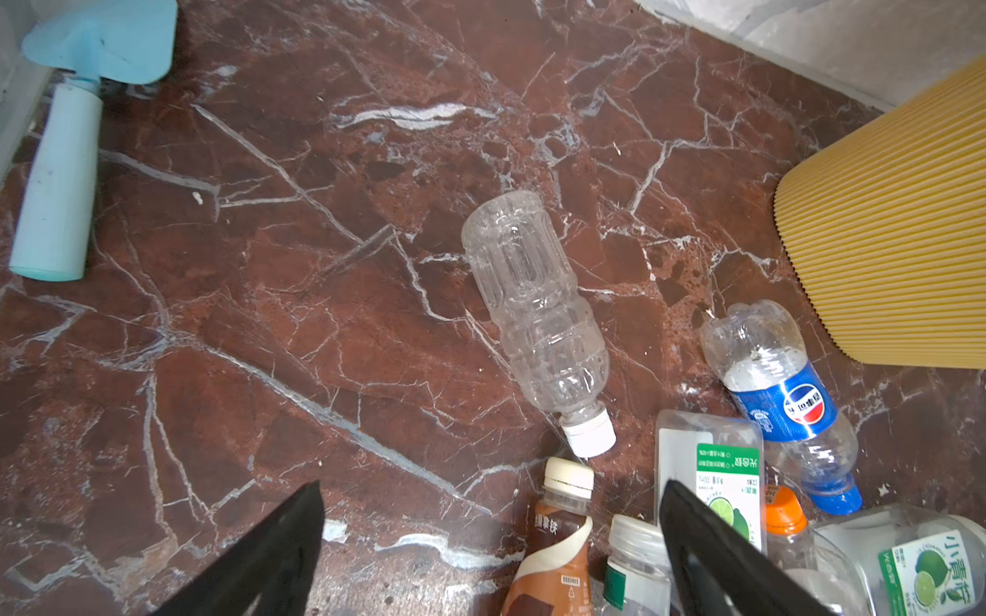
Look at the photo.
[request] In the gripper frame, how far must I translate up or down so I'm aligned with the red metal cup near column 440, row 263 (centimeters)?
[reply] I can't answer that: there isn't a red metal cup in the photo.
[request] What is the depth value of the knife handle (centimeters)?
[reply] There isn't a knife handle in this view.
